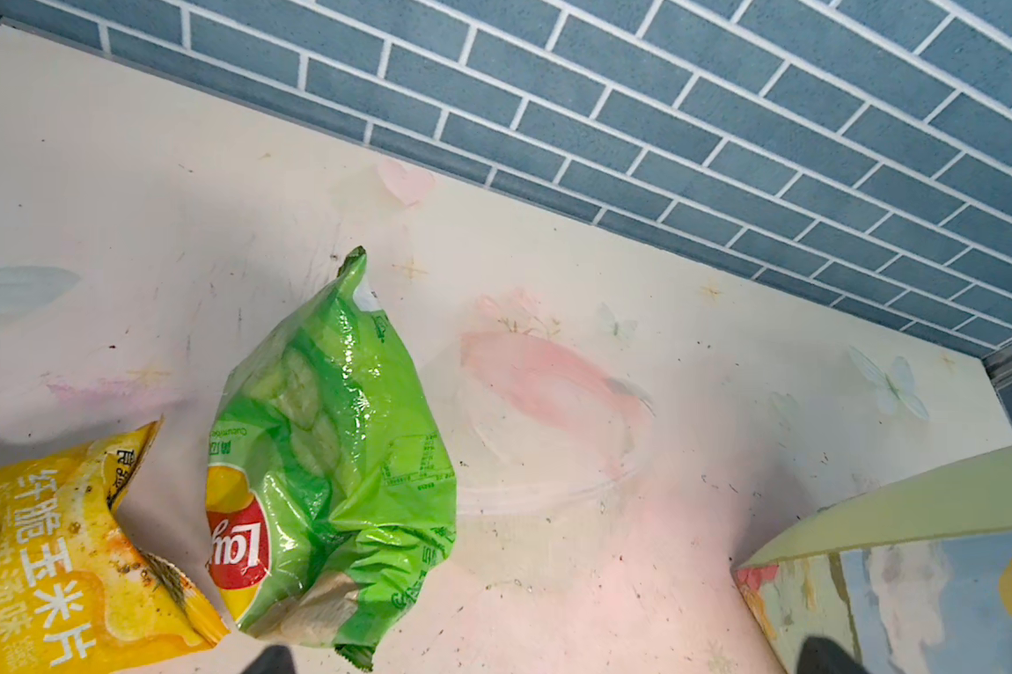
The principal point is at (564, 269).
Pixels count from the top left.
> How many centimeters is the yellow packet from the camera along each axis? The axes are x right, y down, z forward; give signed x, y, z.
-22.6, 10.9, 25.0
